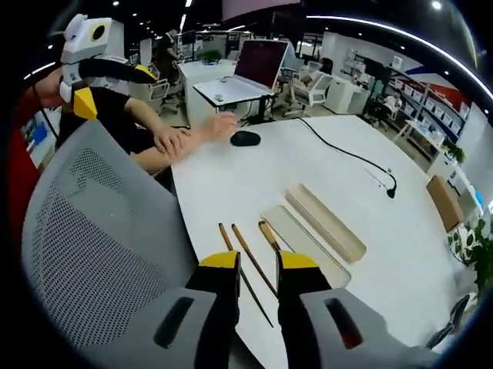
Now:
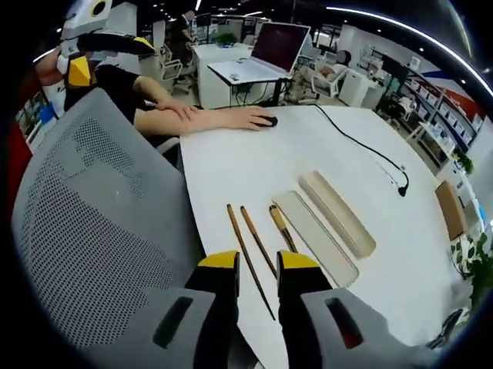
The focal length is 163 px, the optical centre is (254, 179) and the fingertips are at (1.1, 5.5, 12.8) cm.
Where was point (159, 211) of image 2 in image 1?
[156, 233]
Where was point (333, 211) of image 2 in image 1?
[320, 221]
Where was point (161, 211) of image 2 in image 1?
[158, 232]
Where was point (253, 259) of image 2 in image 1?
[247, 272]
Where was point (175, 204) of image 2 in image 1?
[170, 226]
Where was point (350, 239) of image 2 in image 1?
[340, 246]
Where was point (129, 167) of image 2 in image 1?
[126, 189]
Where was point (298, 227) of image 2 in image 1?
[287, 239]
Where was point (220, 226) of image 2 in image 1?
[214, 243]
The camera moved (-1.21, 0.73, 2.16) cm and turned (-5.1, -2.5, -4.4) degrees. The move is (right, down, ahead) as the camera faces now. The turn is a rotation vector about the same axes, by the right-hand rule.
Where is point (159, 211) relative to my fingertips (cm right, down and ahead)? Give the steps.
In image 1: (156, 233)
Lens distortion: too large to triangulate
Depth by eye ≈ 23.6 cm
Right of the camera ≈ -16.1 cm
Down from the camera ≈ 5.4 cm
Offset = (right, down, depth) − fingertips = (-16.1, 5.4, 23.6) − (1.1, 5.5, 12.8) = (-17.2, -0.1, 10.8) cm
Between the fingers? no
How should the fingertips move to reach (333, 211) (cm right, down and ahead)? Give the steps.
In image 1: (320, 221)
Lens distortion: small
With the camera's turn undone = (320, 221) rotated by (5.1, 2.5, 4.4) degrees = (324, 212)
Parallax in x = 324 − 333 = -9 px, too small to triangulate
Depth by eye ≈ 31.1 cm
Right of the camera ≈ 16.5 cm
Down from the camera ≈ 6.6 cm
Offset = (right, down, depth) − fingertips = (16.5, 6.6, 31.1) − (1.1, 5.5, 12.8) = (15.4, 1.1, 18.3) cm
Between the fingers? no
